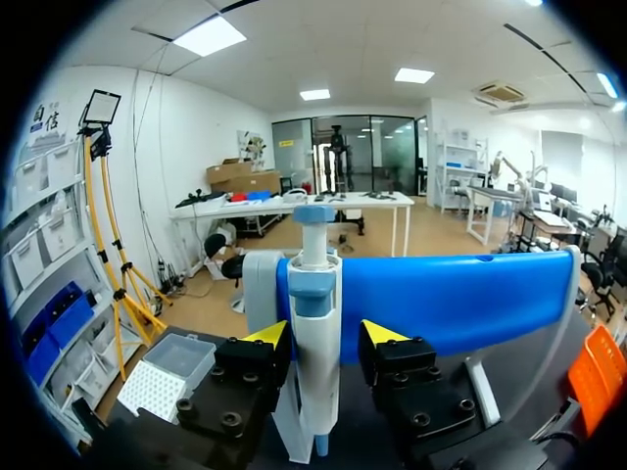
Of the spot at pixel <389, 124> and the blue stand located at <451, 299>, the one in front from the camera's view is the blue stand located at <451, 299>.
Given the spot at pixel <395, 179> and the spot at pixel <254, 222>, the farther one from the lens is the spot at pixel <395, 179>.
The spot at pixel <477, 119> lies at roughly 3.07 meters from the camera.
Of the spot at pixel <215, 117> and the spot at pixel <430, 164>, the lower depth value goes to the spot at pixel <215, 117>.
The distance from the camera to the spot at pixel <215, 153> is 2.80 meters.
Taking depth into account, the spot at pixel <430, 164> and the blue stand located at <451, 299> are 4.93 meters apart.
